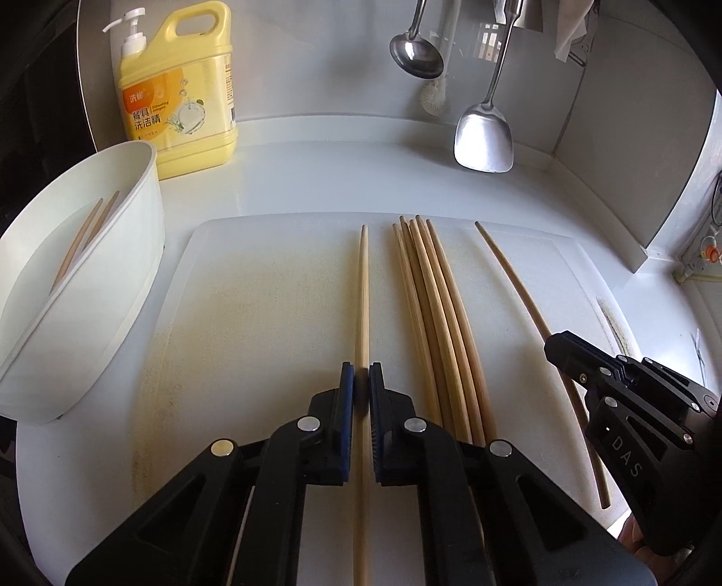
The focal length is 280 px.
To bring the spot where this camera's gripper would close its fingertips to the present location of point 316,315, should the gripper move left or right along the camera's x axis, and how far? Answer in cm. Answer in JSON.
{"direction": "left", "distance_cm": 2.5}

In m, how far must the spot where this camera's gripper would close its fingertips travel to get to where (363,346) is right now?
0.016

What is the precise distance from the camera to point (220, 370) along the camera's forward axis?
12.9cm

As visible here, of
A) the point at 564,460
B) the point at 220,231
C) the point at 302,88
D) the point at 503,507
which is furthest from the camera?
the point at 302,88

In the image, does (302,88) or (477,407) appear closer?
(477,407)

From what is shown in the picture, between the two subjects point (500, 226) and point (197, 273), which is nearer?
point (197, 273)

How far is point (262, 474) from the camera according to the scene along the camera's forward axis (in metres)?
0.055

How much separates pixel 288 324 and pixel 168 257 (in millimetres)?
133

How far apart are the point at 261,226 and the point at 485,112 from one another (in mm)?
314

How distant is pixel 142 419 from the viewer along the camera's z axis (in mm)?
104

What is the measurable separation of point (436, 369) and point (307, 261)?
0.345 ft

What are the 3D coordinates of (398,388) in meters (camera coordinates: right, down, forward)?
(0.018, 0.043, 0.132)

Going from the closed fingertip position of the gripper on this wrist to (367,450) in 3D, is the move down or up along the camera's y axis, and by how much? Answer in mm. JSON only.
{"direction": "down", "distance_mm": 30}

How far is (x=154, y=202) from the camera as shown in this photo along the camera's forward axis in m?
0.146

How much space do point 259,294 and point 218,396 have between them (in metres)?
0.066

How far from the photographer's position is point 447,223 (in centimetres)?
22.0

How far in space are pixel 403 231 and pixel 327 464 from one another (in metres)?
0.170

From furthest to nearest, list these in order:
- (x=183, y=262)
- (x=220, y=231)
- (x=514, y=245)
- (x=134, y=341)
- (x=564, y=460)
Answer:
(x=514, y=245), (x=220, y=231), (x=183, y=262), (x=134, y=341), (x=564, y=460)

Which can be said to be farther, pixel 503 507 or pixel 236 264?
pixel 236 264

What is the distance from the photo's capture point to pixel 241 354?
5.33 inches

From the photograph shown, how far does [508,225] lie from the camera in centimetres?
23.7

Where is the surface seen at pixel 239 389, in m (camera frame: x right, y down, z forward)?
(-0.061, 0.044, 0.124)

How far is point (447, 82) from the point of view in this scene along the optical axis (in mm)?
286

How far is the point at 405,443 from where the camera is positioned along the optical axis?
0.072 metres

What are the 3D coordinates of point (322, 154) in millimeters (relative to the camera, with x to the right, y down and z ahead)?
(-49, -184, 308)

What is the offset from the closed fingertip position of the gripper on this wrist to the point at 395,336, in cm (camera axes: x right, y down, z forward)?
(1.9, -1.5, 2.0)

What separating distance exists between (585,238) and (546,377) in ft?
0.889
